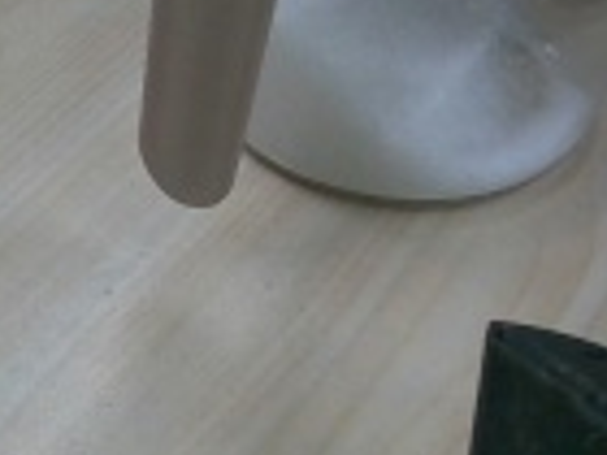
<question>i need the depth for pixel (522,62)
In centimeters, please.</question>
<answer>About 21.3 cm</answer>
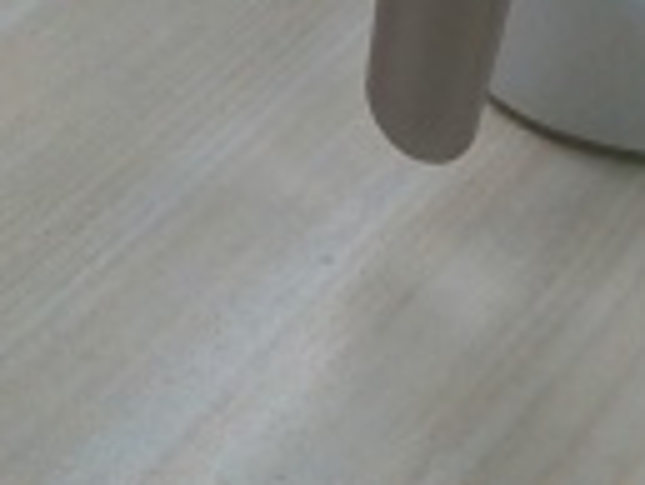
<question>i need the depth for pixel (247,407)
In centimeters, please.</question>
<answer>About 15.1 cm</answer>
